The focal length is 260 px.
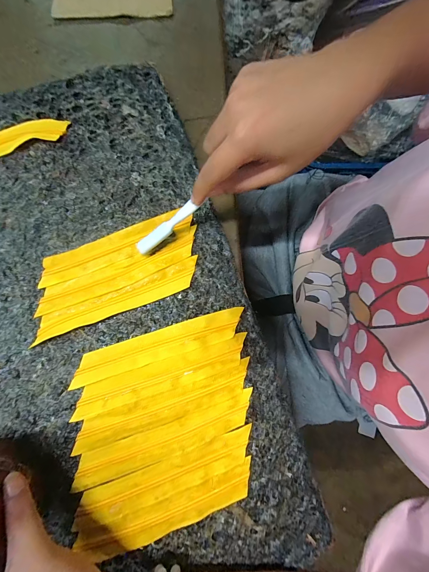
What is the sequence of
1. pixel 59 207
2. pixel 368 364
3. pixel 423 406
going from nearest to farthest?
pixel 423 406
pixel 368 364
pixel 59 207

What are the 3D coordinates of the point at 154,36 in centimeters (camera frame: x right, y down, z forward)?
(-7.8, -32.7, 33.5)

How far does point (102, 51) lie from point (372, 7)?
61.1cm

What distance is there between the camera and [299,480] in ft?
0.801

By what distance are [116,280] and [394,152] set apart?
840 mm

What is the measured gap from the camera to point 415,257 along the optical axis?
0.618 feet

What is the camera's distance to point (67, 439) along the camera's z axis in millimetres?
241

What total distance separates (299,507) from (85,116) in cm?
47.0

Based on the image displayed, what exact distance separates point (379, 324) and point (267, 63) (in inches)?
8.56

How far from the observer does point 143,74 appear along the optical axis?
12.17 inches

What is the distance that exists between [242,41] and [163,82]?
1.057ft

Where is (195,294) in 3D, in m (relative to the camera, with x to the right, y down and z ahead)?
(-0.019, 0.009, 0.267)

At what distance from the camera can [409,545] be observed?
0.219 meters

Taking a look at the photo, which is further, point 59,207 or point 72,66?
point 72,66

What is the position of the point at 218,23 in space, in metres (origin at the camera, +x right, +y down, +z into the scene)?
(0.006, -0.351, 0.343)

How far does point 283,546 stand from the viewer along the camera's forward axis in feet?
0.768

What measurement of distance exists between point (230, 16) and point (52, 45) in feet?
1.113

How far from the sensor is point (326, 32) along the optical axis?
577mm

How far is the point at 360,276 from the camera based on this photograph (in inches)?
9.65

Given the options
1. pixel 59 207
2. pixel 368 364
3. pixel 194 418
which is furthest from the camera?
pixel 59 207

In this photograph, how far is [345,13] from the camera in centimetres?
55.3

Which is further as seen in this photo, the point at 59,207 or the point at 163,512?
the point at 59,207

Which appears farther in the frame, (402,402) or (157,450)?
(157,450)
